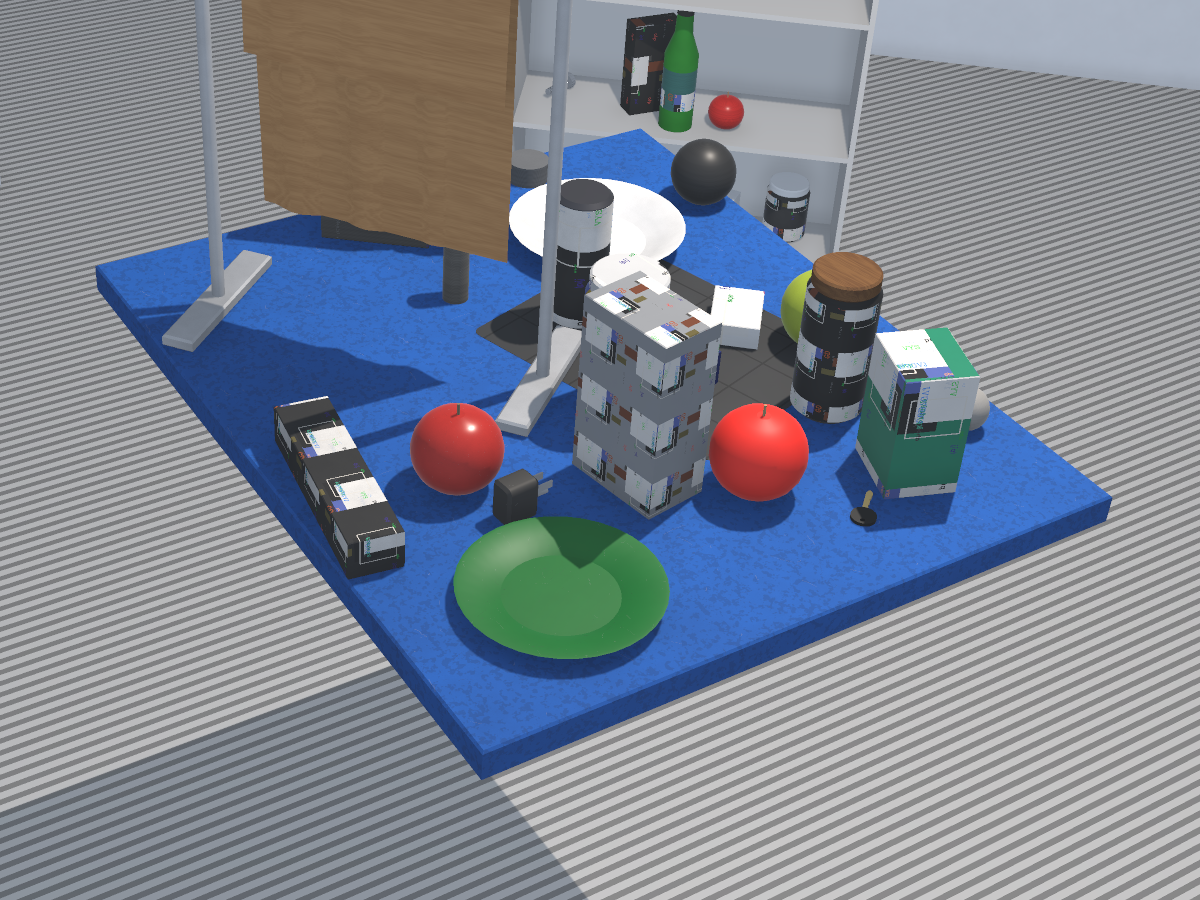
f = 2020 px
**Question:** How far off is the spot at pixel (315, 725) from whoever took this picture?
**Answer:** 272cm

**Question:** How far off is the box located at (645, 392) from whoever took this picture?
**Answer:** 159cm

**Question:** How far off is the ball located at (703, 172) from whoever took this picture?
**Answer:** 201cm

**Question:** How far off is the jar located at (837, 337) from whoever took this picture?
**Answer:** 171cm

**Question:** How far off is the spot at pixel (495, 130) from whoever took this picture?
**Answer:** 167cm

